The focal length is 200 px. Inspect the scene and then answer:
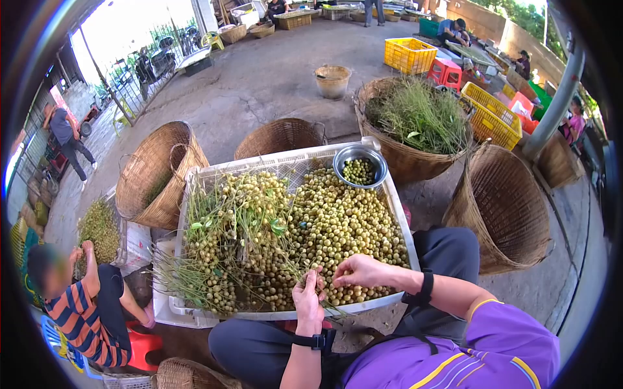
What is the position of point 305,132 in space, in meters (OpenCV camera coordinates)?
(-0.035, -0.347, 1.113)

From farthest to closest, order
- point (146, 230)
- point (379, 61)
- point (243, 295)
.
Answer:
point (379, 61) → point (146, 230) → point (243, 295)

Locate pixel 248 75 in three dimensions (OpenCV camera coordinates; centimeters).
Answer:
(-74.0, -136.2, 194.2)

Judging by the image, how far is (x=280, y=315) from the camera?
1.498 ft

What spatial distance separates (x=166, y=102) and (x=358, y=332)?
3154 mm

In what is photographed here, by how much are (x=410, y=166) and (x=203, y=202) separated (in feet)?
2.58

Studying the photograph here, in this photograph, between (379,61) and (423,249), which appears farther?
(379,61)

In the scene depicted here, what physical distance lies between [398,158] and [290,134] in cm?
68.8

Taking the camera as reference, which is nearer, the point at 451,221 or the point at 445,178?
the point at 451,221

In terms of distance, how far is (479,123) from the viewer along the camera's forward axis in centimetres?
100.7

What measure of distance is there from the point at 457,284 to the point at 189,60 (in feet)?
12.39

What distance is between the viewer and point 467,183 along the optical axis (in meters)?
0.55

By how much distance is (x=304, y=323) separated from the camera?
1.087ft

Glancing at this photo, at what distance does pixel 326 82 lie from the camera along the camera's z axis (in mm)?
1298

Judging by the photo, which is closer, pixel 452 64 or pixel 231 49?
pixel 452 64

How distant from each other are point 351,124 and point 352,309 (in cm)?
110.1

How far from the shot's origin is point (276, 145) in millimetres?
1204

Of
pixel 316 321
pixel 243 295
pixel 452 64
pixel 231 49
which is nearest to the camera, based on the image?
pixel 316 321

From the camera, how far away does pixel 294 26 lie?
261.0 cm

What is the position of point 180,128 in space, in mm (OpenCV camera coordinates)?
(-772, -376, 938)

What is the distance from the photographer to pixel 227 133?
141.1cm

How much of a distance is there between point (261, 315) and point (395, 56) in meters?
2.30

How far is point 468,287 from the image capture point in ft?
0.87
